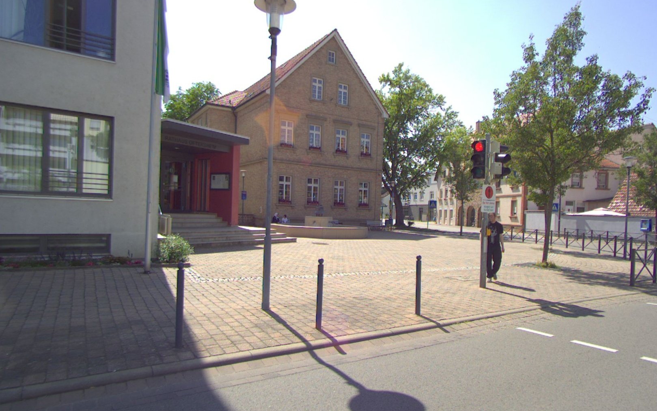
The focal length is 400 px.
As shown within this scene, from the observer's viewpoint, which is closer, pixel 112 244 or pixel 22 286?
pixel 22 286

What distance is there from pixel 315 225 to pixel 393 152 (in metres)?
21.5

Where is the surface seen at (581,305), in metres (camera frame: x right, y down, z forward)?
(4.61, 1.76, 7.34)

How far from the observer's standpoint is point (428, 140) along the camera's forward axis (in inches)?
1811

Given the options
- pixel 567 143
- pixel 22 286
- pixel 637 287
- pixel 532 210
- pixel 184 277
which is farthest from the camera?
pixel 532 210

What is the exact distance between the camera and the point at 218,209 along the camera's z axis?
58.8 feet

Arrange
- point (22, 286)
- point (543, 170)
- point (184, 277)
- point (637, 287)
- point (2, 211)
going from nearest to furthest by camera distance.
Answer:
point (22, 286), point (184, 277), point (2, 211), point (637, 287), point (543, 170)

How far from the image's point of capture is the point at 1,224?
8.59 metres

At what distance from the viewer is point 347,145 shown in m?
33.8

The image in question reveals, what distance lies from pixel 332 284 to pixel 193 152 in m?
13.1

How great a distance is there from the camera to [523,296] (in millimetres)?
7757

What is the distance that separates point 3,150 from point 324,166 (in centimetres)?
2468

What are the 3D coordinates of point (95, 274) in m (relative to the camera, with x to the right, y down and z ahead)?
(-4.41, 1.26, 7.48)

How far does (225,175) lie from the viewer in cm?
1772

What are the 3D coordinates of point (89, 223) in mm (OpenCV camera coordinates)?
(-5754, 429, 9518)

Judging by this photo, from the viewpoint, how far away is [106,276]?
24.2 feet

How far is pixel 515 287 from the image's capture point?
28.7 feet

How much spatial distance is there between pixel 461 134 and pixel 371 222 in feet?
43.2

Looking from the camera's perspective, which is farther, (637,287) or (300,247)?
(300,247)

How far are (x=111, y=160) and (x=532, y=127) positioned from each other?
41.6 feet

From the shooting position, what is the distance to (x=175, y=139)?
15.7 m

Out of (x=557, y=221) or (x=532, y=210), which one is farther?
(x=532, y=210)

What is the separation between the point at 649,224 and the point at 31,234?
3699cm
